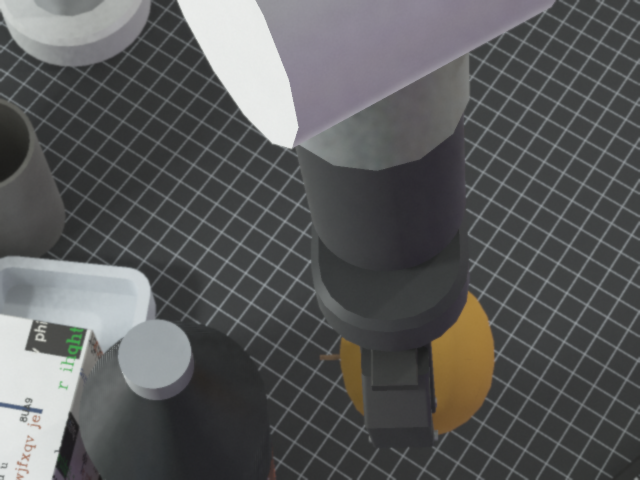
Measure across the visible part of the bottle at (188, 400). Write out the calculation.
Physical span ≈ 8.6 cm
Edges: (80, 400), (266, 400)
Span in pixels = 266 - 80 = 186 px
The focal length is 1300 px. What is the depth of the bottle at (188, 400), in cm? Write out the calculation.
Depth = focal length × physical span / span in pixels = 1300 × 8.6 / 186 = 60.1 cm
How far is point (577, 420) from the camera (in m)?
0.846
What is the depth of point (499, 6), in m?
0.356
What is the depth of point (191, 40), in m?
0.965
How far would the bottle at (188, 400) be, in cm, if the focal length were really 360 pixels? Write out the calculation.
Depth = focal length × physical span / span in pixels = 360 × 8.6 / 186 = 16.6 cm
